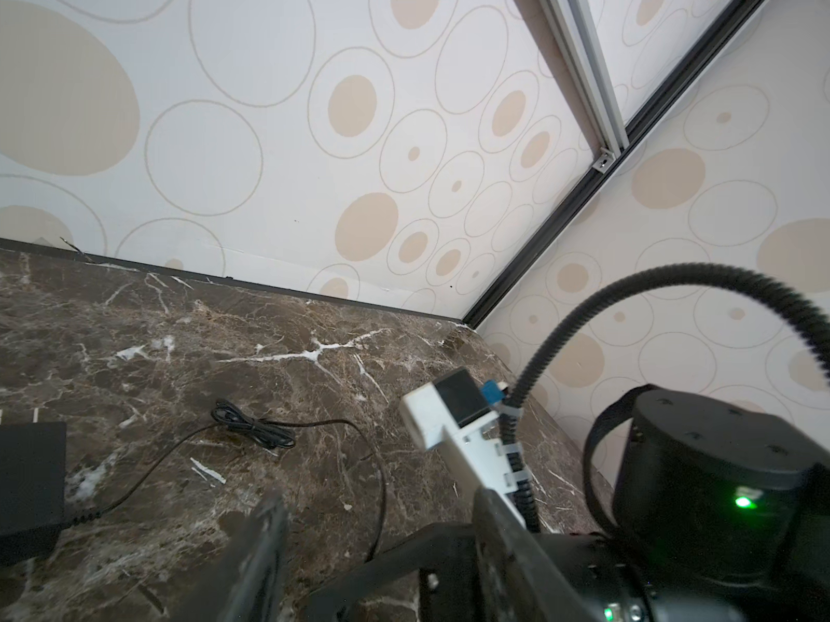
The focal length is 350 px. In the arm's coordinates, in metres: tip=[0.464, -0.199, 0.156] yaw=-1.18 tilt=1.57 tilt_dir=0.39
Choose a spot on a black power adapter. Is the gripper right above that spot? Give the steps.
Black power adapter: at (4, 506)
Going straight down, the gripper lands: below the picture
Error right in the picture ≈ -0.103 m
Error up in the picture ≈ 0.035 m
Picture right, in the arm's axes = (cos(yaw), sin(yaw)) = (cos(-1.18), sin(-1.18)) = (0.381, -0.925)
Picture up, in the arm's axes = (-sin(yaw), cos(yaw)) = (0.925, 0.381)
Move = error right × picture right + error up × picture up = -0.103 × (0.381, -0.925) + 0.035 × (0.925, 0.381) = (-0.007, 0.109) m
Target = tip + move = (0.464, -0.199) + (-0.007, 0.109) = (0.457, -0.090) m
Distance to move = √((-0.007)² + 0.109²) = 0.109 m
Lined up (within 0.02 m)? 0.109 ≥ 0.02, so no
